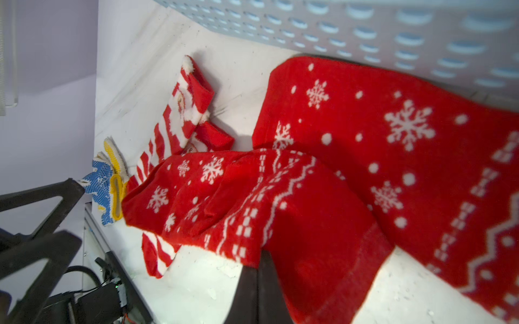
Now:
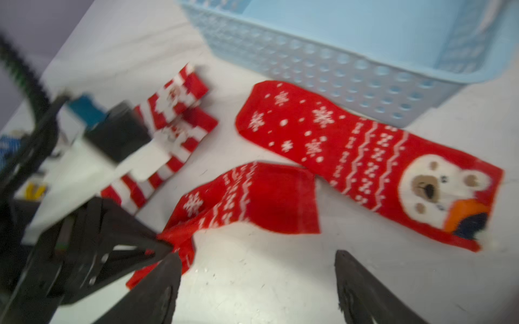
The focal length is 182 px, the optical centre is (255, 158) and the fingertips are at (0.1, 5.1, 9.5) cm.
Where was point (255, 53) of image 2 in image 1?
[253, 24]
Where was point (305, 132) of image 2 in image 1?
[369, 165]
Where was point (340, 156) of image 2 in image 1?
[455, 215]
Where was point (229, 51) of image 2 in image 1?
[221, 25]
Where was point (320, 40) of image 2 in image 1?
out of view
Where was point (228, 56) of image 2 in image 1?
[224, 30]
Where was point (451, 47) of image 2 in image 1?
out of view
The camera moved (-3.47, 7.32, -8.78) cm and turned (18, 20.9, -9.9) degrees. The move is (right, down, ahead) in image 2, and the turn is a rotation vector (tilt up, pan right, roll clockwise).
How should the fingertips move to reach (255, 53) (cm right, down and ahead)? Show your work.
Same point in image 1: (253, 24)
Lens distortion: small
Without the rotation = (253, 24) rotated by (-18, -20.9, 9.9) degrees = (206, 90)
Parallax in x = 206 - 255 = -49 px
Pixels from centre = 206 - 255 = -49 px
Depth = (focal length * move right - pixels from centre * move ahead) / parallax = (182 * (-3.47) - (-49) * (-8.78)) / (-49) = (-631.54 - 430.22) / (-49) = -1061.76 / (-49) = 21.7 cm
Right of the camera ~ -0.1 cm
Down from the camera ~ -11.8 cm
From the fingertips = (right, down, depth) - fingertips = (-0.1, -11.8, 21.7) - (0.1, 5.1, 9.5) = (-0.2, -16.9, 12.2) cm
Between the fingers? no
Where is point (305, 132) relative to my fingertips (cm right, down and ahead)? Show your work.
Same point in image 1: (369, 165)
Lens distortion: small
Without the rotation = (369, 165) rotated by (-18, -20.9, 9.9) degrees = (288, 233)
Parallax in y = 233 - 132 = 101 px
Pixels from centre = 233 - 158 = 75 px
Depth = (focal length * move down - pixels from centre * move ahead) / parallax = (182 * 7.32 - 75 * (-8.78)) / 101 = (1332.24 - (-658.5)) / 101 = 1990.74 / 101 = 19.7 cm
Right of the camera = (x - centre x) * depth / focal length = (305 - 255) * 19.7 / 182 = 5.4 cm
Down from the camera = (y - centre y) * depth / focal length = (132 - 158) * 19.7 / 182 = -2.8 cm
From the fingertips = (right, down, depth) - fingertips = (5.4, -2.8, 19.7) - (0.1, 5.1, 9.5) = (5.3, -7.9, 10.2) cm
Between the fingers? no
